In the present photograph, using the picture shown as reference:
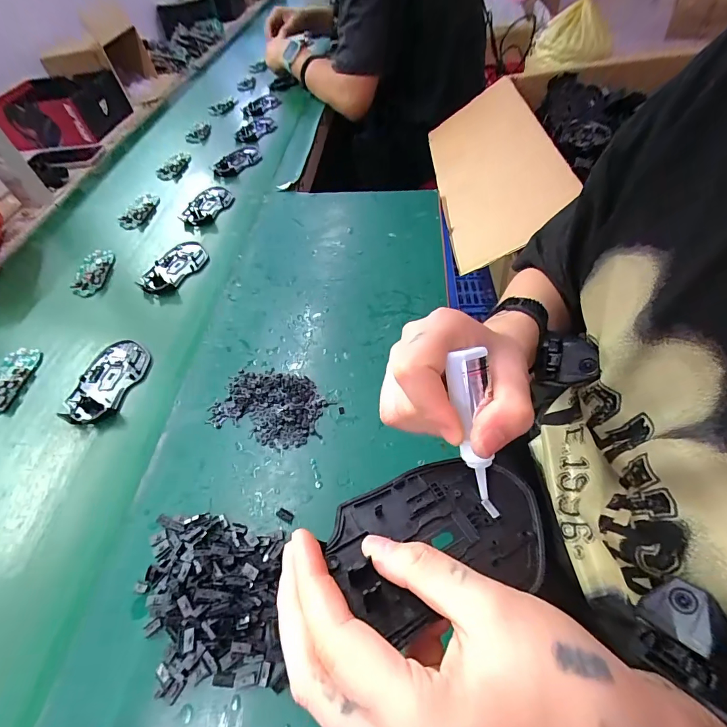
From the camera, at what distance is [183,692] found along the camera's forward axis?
0.257m

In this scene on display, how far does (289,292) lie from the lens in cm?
50.7

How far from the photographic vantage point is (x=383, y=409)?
0.683 feet

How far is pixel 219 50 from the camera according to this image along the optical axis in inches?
46.27

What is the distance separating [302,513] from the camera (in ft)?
1.078

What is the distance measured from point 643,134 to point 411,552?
296 millimetres

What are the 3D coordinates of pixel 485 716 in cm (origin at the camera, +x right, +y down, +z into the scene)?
(3.8, 11.0, 11.7)

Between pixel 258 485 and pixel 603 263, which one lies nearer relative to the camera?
pixel 603 263

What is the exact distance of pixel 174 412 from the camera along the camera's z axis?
39.7cm

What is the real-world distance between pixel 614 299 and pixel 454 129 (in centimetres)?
70.7

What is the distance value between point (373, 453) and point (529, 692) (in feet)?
0.813

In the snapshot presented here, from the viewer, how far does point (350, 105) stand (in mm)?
893

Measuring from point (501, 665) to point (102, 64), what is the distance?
128.5cm

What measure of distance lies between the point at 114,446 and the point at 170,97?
3.540 feet

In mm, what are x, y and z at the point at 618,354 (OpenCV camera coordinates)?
(168, -6, 249)

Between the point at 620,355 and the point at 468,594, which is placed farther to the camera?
the point at 620,355

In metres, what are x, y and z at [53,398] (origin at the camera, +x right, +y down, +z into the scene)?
(-0.354, 0.039, 0.431)

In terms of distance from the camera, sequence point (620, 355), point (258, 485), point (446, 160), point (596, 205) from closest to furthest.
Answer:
1. point (620, 355)
2. point (596, 205)
3. point (258, 485)
4. point (446, 160)

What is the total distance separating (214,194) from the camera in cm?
67.7

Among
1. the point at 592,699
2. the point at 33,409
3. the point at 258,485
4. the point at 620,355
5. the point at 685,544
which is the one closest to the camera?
the point at 592,699

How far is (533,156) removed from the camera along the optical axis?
64.6 cm

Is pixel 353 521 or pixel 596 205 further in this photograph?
pixel 596 205

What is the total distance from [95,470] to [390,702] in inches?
14.43
